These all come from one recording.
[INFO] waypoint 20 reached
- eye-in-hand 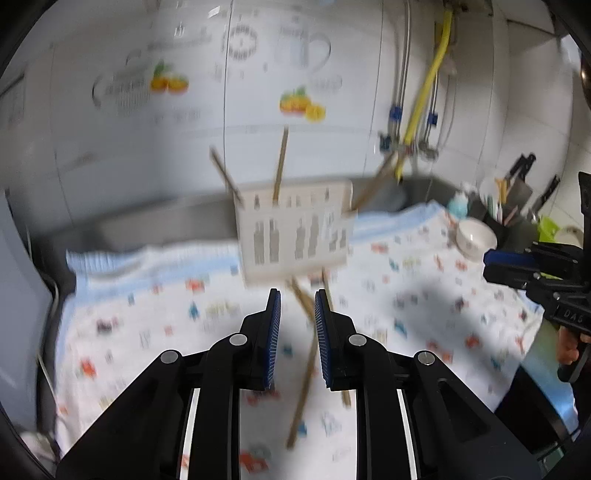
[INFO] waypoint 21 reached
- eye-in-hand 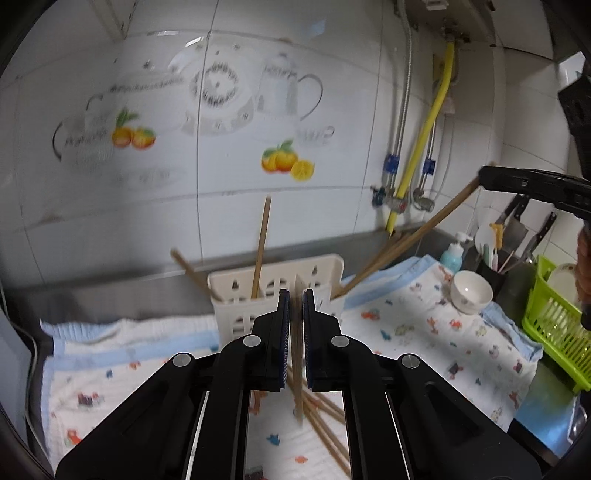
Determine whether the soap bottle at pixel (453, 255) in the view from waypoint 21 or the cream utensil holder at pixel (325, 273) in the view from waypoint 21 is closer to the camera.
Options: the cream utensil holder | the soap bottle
the cream utensil holder
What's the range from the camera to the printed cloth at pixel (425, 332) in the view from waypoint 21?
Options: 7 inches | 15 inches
15 inches
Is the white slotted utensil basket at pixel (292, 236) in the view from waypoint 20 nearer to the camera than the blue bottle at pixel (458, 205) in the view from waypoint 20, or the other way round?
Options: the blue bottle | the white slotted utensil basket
the white slotted utensil basket
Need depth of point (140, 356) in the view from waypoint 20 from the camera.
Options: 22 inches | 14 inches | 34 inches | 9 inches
9 inches
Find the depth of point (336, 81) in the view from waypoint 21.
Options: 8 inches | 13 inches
13 inches
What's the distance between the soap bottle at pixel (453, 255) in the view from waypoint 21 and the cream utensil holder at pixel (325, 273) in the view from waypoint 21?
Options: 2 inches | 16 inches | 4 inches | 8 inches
16 inches
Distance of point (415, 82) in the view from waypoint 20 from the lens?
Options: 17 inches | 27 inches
17 inches
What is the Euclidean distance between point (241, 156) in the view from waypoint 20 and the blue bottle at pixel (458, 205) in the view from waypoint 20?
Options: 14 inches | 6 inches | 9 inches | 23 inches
23 inches
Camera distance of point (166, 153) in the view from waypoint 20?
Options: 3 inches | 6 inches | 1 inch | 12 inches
12 inches
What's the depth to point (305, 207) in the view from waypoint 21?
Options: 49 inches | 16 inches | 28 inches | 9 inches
16 inches
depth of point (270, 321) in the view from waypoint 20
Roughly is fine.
4 inches.
